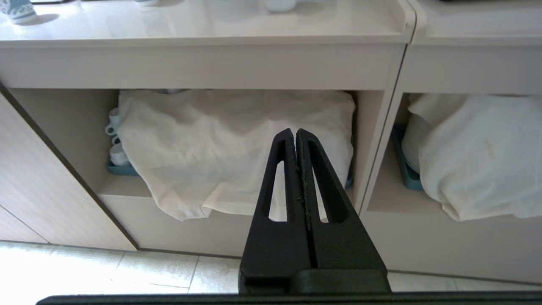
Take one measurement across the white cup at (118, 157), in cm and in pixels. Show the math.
Actual span ~ 7.1 cm
Endpoints: (113, 145), (122, 165)
Span in the image = sqrt((122 - 113)**2 + (165 - 145)**2) = 22 px
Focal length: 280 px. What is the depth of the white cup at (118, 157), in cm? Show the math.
Depth = focal length * actual span / span in the image = 280 * 7.1 / 22 = 90.4 cm
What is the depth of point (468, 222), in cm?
75.4
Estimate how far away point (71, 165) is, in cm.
77.4
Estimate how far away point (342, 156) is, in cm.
75.4
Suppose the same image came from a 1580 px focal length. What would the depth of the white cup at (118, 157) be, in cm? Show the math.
Depth = focal length * actual span / span in the image = 1580 * 7.1 / 22 = 509.9 cm
